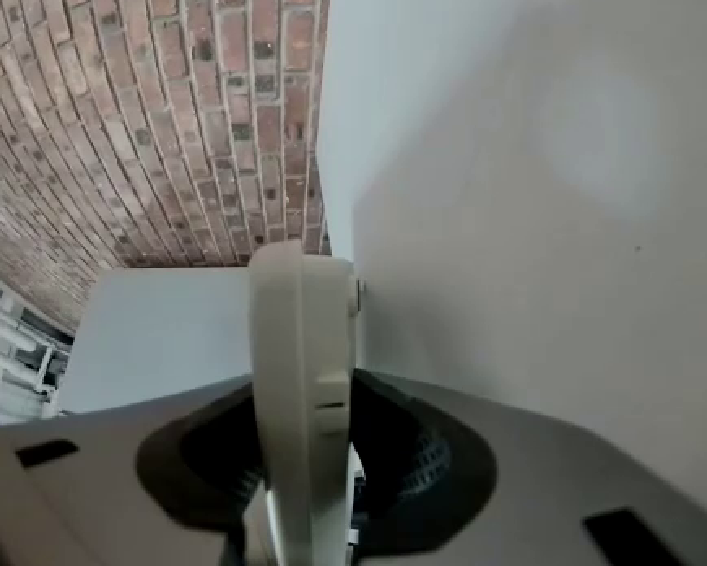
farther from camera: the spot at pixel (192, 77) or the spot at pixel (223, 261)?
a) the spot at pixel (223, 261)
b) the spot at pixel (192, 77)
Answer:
a
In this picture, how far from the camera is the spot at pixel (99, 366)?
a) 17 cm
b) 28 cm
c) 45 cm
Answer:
c
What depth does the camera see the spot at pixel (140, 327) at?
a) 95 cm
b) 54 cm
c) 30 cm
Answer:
b
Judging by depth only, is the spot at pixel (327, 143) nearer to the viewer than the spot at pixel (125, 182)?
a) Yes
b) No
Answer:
a
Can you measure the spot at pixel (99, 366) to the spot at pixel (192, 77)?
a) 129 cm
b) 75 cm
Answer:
b
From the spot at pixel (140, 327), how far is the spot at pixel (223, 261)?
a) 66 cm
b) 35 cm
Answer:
b
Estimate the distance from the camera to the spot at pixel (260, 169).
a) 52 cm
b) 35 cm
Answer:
a
